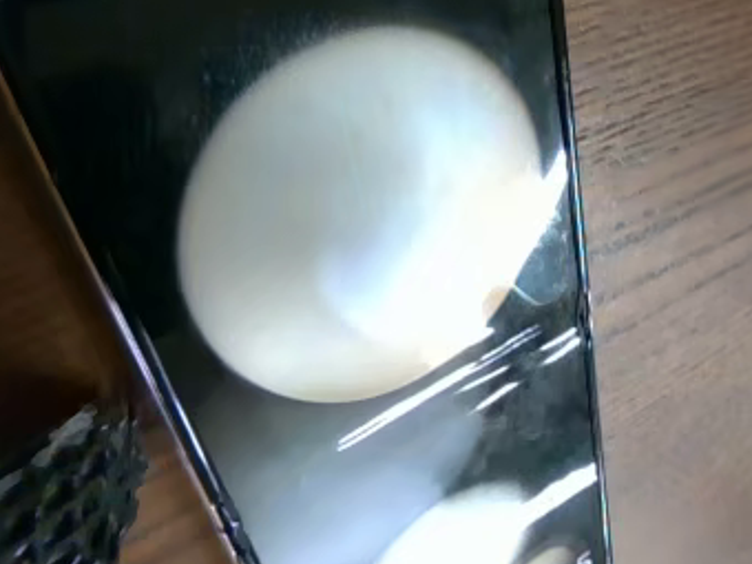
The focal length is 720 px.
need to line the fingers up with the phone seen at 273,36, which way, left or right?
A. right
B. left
B.
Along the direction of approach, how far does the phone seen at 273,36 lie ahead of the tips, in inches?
0.5 in.
